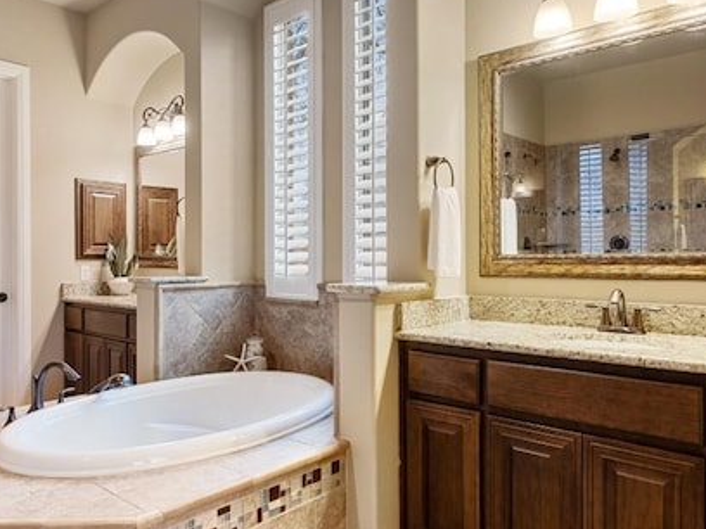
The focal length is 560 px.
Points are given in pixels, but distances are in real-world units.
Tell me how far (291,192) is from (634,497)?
221 centimetres

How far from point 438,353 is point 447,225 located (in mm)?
501

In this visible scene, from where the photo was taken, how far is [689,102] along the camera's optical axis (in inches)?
81.4

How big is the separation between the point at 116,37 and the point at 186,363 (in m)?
2.30

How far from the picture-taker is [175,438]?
2646 mm

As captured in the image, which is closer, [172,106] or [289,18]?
[289,18]

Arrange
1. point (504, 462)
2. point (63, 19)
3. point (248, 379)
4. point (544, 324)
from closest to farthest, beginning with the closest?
1. point (504, 462)
2. point (544, 324)
3. point (248, 379)
4. point (63, 19)

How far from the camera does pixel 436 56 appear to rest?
234 centimetres

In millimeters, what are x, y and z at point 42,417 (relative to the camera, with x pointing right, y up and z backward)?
(-1208, -595, -2107)

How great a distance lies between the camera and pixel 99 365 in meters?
3.63

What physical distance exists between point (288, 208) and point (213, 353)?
0.93 metres

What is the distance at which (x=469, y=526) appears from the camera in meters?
1.95

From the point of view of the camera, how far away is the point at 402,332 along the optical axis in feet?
6.91

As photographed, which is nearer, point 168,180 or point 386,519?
point 386,519

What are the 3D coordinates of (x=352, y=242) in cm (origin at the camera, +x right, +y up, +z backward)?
(-1, 11, -293)

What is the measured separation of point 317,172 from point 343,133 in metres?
0.25

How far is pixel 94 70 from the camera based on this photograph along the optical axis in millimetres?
3899

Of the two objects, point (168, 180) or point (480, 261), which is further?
point (168, 180)

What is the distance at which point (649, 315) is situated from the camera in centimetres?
209

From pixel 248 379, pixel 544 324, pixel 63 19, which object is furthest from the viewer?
pixel 63 19

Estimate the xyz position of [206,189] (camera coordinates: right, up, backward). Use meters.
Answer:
(-0.84, 0.43, -3.18)

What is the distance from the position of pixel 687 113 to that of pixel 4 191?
3853 mm

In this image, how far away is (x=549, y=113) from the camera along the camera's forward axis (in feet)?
7.77
